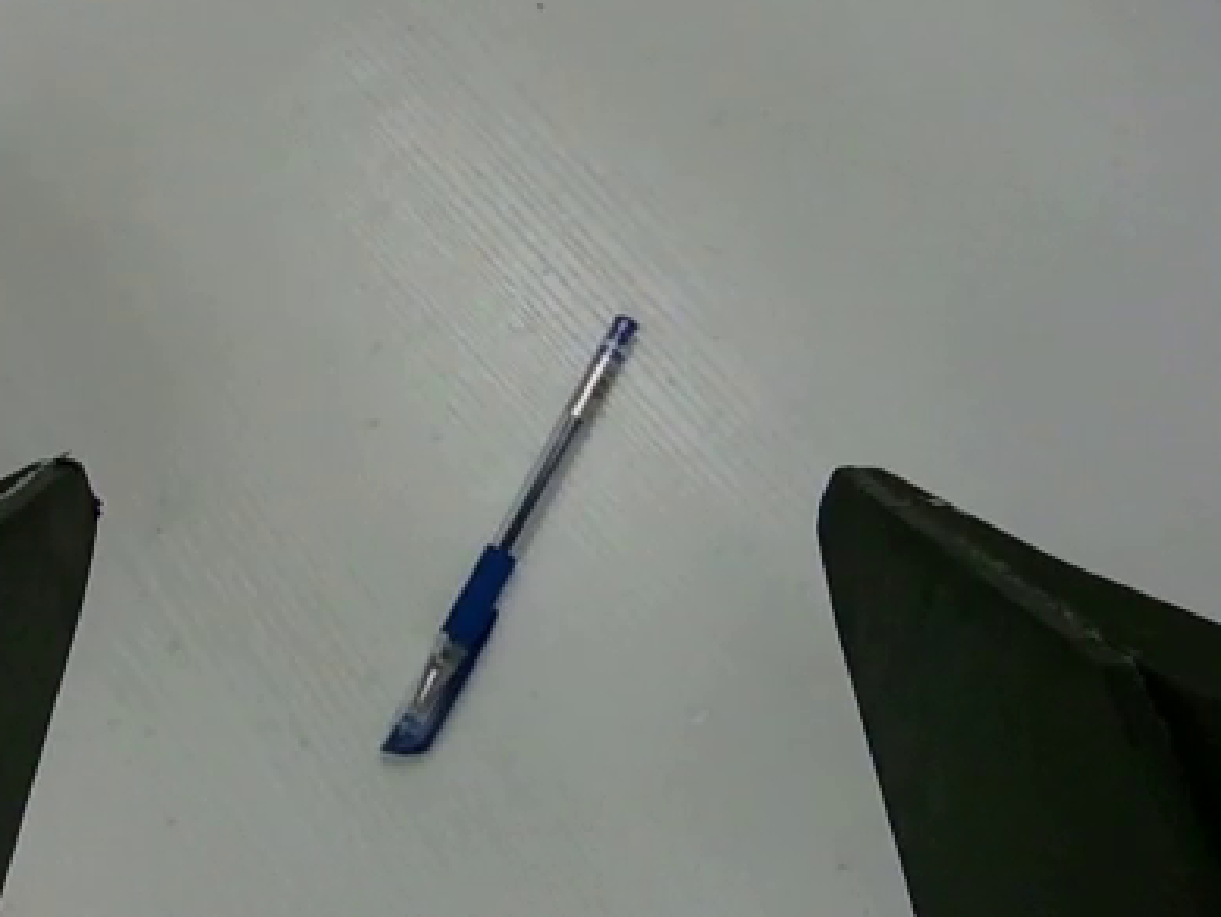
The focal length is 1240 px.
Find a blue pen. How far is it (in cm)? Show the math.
Position in the image: (475, 607)
Endpoints: (403, 756), (623, 315)
Span in pixels = √((623 − 403)² + (756 − 315)²) = 493 px
Physical span ≈ 14.6 cm
Depth = focal length × physical span / span in pixels = 1240 × 14.6 / 493 = 36.7 cm
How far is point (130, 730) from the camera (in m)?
0.355
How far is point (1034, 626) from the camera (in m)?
0.093
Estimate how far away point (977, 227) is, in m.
0.399
